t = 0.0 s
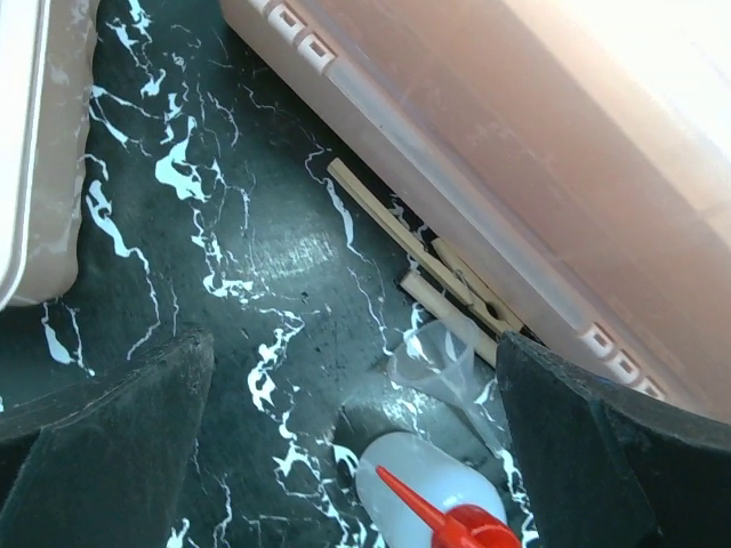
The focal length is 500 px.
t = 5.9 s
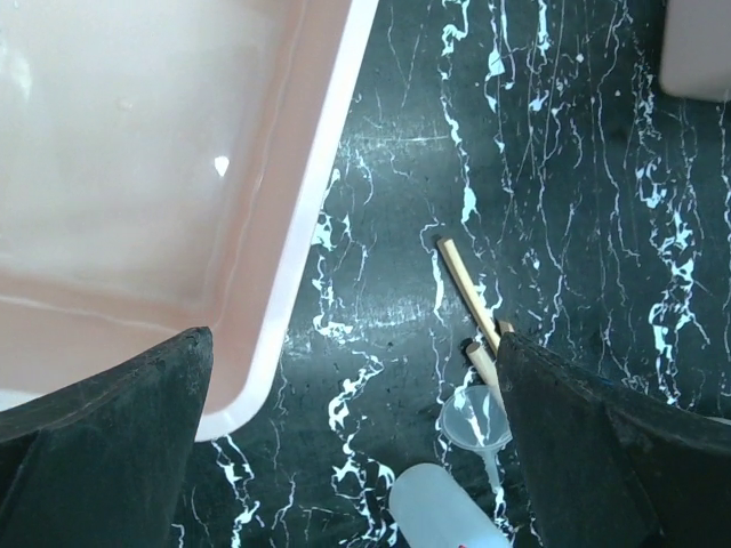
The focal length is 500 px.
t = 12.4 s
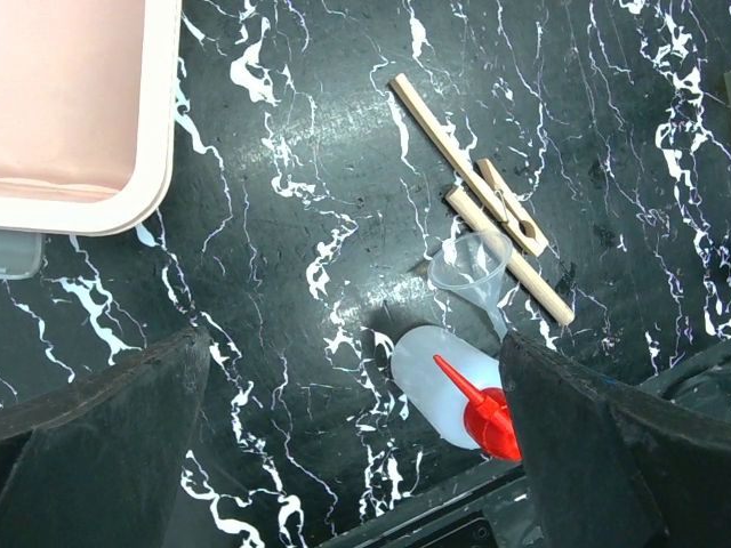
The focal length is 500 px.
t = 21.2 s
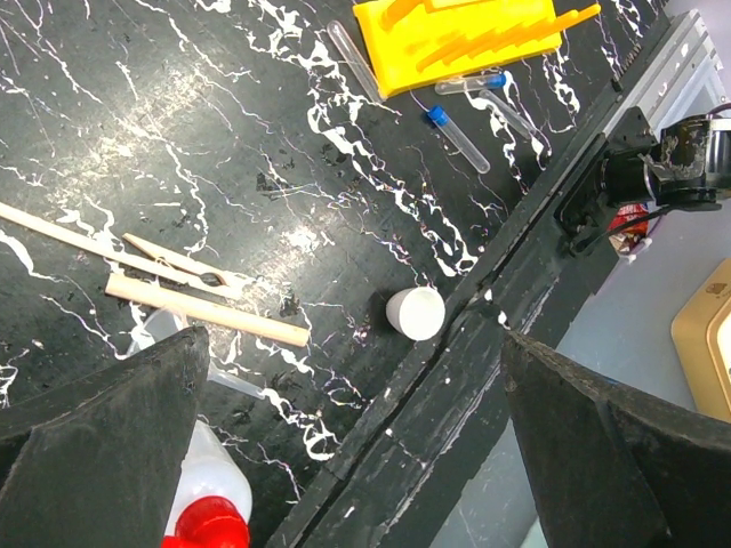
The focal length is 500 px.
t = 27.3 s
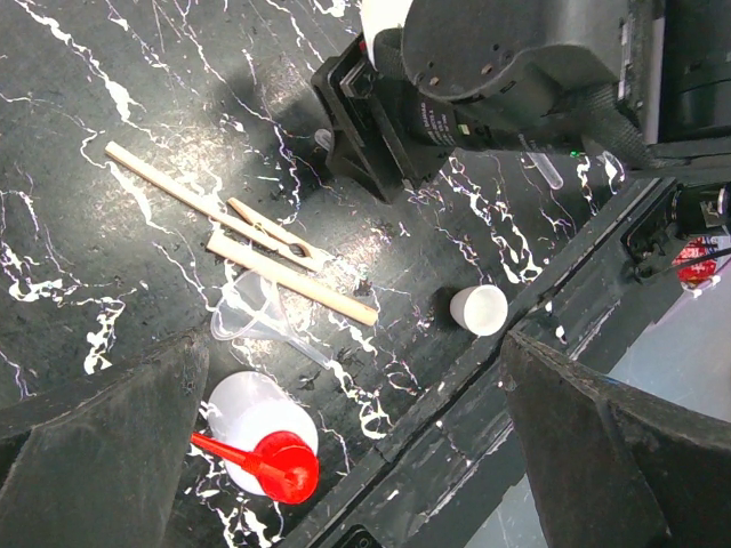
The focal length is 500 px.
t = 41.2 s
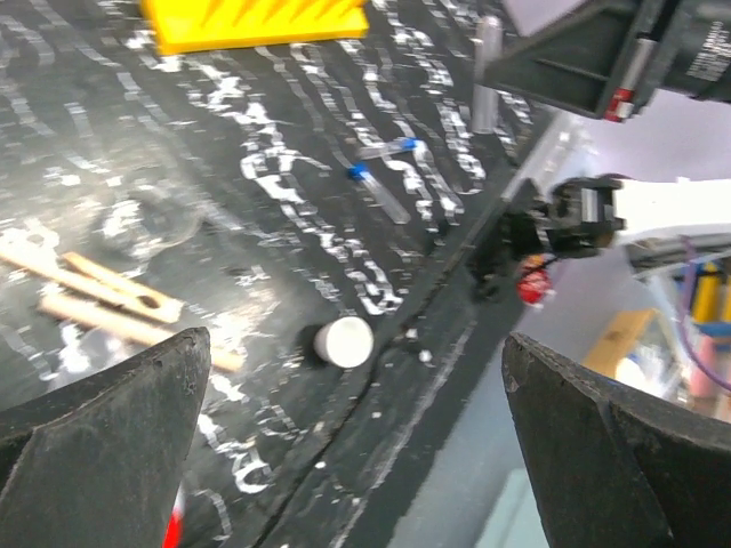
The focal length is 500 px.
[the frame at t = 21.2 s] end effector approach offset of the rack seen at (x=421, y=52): 33.8 centimeters
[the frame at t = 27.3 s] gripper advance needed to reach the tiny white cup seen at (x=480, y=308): 17.9 centimeters
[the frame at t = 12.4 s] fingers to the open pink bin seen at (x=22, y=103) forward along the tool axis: 20.2 centimeters
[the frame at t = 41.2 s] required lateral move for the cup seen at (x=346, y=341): Left
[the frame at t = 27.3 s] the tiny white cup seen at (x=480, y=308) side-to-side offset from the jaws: 10.9 centimeters to the right
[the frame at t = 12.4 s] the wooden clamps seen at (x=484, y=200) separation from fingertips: 26.3 centimeters
